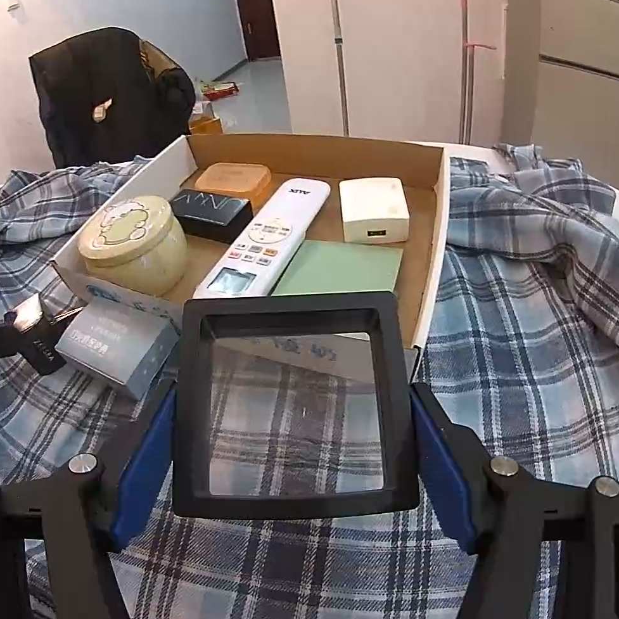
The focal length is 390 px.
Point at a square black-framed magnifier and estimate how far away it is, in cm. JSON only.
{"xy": [229, 321], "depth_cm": 12.8}
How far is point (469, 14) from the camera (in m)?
1.099
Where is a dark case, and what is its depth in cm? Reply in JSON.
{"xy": [208, 215], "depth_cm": 27.9}
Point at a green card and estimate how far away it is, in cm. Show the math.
Position in the image: (324, 267)
Edges: (287, 268), (400, 263)
Size in pixels = sqrt((400 - 287)^2 + (268 - 263)^2) = 113 px
Real size ≈ 7.1 cm
Depth = focal length * real size / size in pixels = 390 * 7.1 / 113 = 24.5 cm
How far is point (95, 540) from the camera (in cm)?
5.2
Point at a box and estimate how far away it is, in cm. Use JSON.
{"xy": [292, 155], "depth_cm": 31.6}
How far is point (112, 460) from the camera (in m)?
0.073
